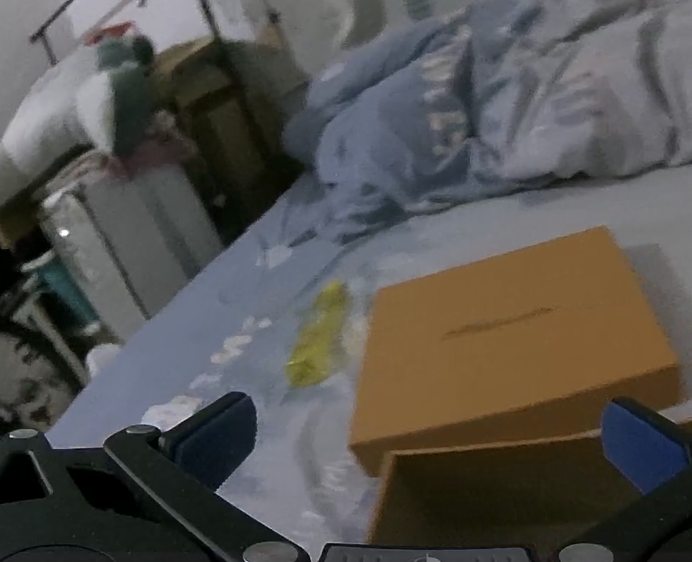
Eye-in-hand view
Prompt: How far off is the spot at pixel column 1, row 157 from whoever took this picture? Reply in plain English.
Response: It's 120 cm away.

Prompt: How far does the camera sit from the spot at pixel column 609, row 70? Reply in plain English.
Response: Looks like 70 cm.

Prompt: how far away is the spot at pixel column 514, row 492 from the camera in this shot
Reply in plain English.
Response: That's 32 cm.

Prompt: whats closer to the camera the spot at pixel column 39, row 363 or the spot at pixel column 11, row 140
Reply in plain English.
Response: The closer one is the spot at pixel column 11, row 140.

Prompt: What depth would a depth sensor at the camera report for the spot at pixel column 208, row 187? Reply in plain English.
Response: Its depth is about 153 cm.

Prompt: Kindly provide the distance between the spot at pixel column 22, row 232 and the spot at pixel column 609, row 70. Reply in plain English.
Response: roughly 154 cm

